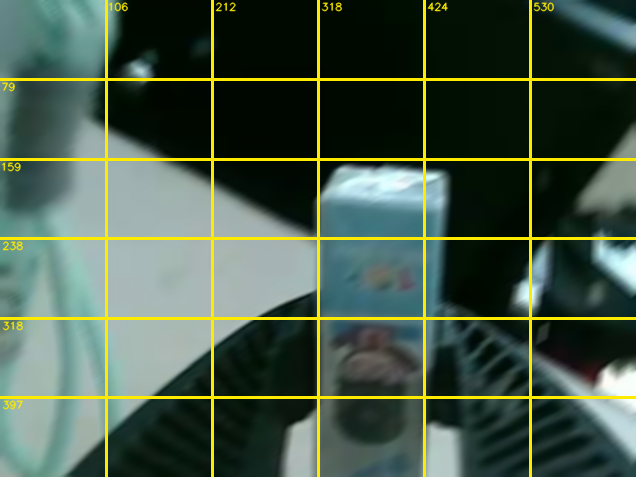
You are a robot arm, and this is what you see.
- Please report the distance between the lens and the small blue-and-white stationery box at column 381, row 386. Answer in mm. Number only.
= 127
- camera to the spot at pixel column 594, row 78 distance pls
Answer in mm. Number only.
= 603
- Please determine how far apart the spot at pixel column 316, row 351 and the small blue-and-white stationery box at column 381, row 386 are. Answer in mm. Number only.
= 12
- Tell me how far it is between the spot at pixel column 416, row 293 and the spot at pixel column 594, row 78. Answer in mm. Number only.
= 539
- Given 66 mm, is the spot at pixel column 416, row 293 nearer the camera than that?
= no
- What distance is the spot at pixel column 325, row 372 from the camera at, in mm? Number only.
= 127
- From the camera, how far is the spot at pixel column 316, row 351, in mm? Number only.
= 130
